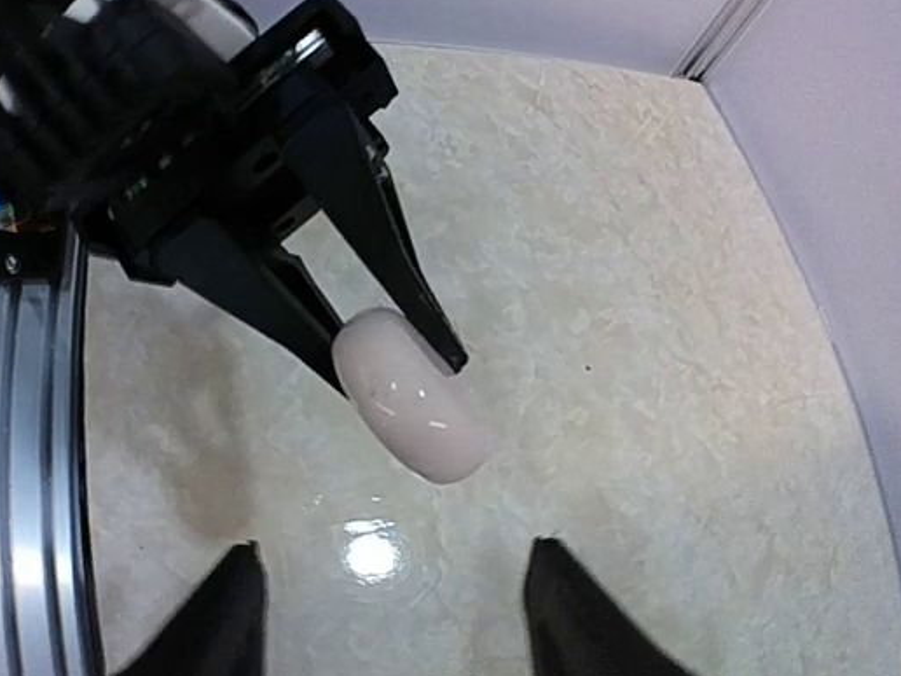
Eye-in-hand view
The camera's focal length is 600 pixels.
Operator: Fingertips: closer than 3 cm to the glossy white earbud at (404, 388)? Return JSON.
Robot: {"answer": false}
